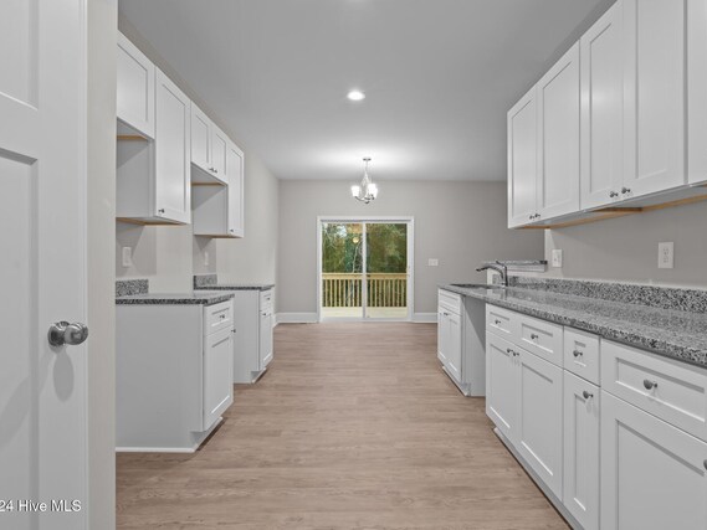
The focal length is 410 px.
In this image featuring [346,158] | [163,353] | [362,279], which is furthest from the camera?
[362,279]

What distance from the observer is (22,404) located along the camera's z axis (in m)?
0.92

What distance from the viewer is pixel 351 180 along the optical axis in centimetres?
748

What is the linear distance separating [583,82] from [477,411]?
2.17m

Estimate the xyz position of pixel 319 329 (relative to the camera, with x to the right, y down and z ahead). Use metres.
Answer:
(-0.53, 1.04, 6.61)

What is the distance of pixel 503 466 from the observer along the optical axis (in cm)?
213

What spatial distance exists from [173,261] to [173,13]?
1736mm

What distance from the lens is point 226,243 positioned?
182 inches

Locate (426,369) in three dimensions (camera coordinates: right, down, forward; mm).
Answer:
(734, 1042, 4089)

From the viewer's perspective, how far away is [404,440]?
97.0 inches

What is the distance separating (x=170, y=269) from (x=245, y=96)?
5.70 feet

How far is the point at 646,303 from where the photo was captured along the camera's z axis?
1.95 metres

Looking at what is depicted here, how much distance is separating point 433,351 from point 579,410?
3.46 metres

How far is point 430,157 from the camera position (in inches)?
232

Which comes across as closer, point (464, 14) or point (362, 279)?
point (464, 14)

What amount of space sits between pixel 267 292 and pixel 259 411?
129 cm

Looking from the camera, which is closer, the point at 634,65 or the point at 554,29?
the point at 634,65

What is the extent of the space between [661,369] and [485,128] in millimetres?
4131

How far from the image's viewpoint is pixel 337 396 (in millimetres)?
3282

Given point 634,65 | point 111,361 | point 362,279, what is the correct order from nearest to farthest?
1. point 111,361
2. point 634,65
3. point 362,279

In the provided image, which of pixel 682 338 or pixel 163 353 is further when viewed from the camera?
pixel 163 353

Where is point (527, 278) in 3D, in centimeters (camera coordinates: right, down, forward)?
(143, 11, 333)

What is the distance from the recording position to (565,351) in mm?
1573
